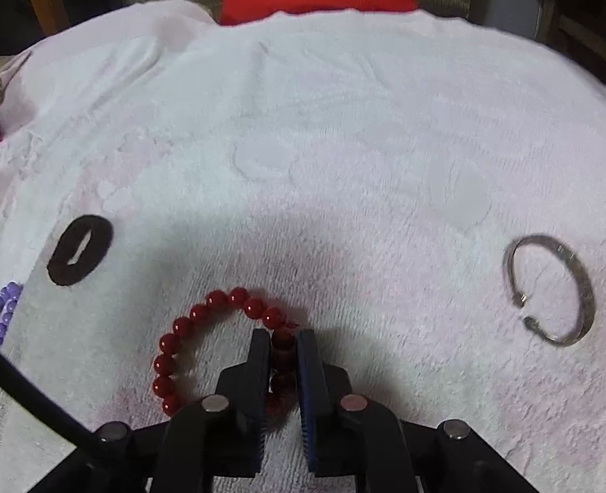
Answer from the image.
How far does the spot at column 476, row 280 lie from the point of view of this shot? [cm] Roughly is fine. 14 centimetres
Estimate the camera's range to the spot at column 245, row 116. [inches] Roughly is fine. 9 inches
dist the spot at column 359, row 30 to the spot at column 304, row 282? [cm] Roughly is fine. 37 centimetres
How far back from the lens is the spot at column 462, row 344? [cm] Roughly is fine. 12 centimetres
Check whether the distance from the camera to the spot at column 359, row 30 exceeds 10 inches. yes
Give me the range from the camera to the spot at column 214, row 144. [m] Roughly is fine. 0.21 metres
